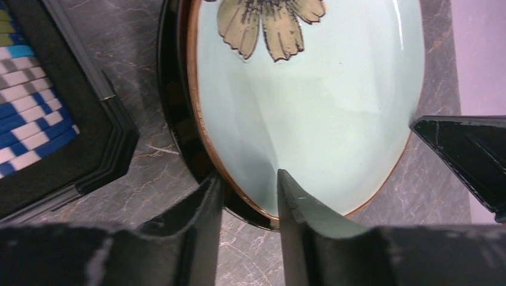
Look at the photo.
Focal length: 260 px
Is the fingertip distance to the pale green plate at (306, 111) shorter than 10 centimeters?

yes

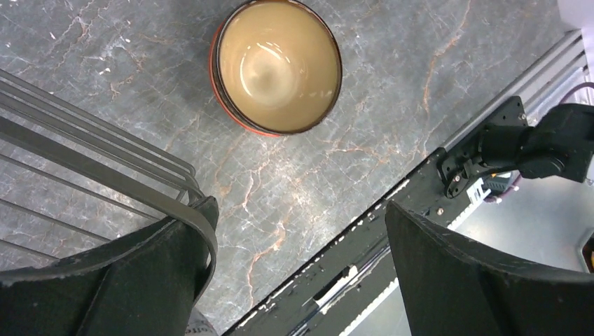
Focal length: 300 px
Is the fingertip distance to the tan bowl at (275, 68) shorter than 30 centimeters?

yes

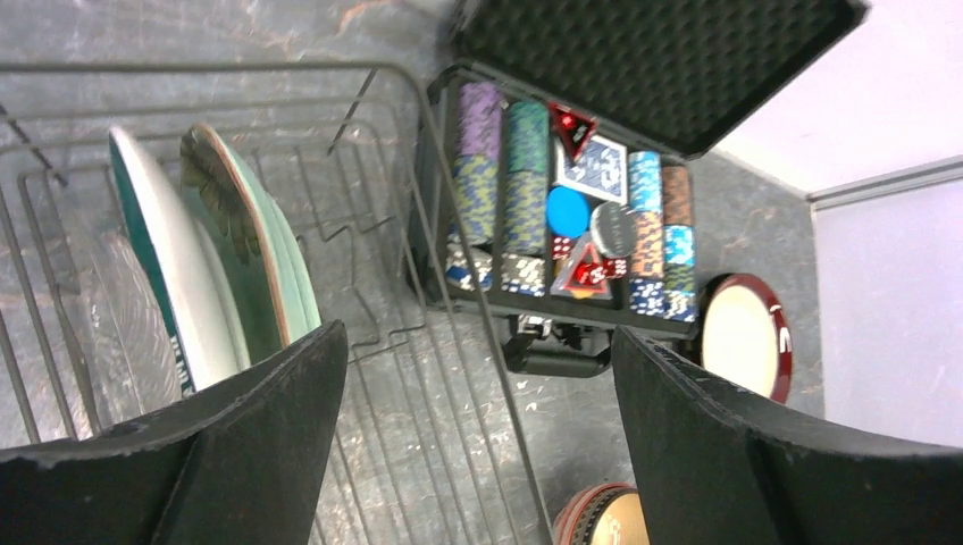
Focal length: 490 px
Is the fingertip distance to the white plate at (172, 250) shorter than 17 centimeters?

yes

